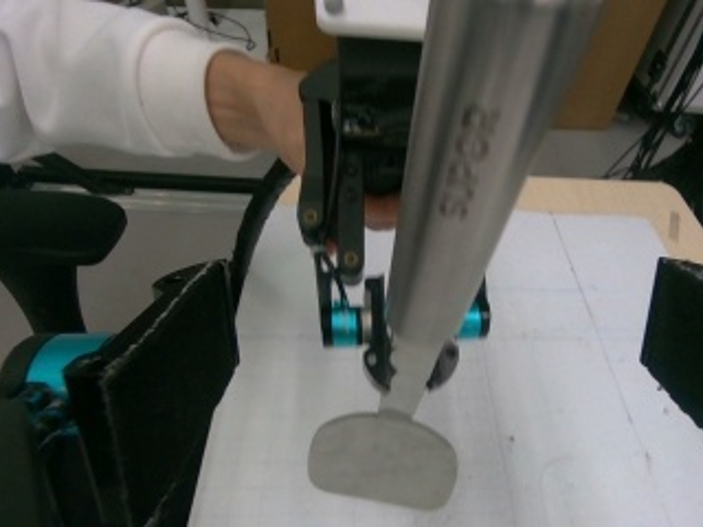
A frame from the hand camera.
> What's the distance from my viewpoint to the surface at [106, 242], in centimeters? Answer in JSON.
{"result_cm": 51.0}
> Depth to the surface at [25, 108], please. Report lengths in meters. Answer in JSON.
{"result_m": 0.352}
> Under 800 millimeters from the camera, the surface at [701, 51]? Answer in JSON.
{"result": false}
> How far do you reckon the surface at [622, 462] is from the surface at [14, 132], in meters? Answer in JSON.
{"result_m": 0.544}
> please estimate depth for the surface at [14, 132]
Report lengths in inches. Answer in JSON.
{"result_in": 14.2}
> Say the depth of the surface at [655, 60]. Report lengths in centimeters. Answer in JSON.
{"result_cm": 182.8}
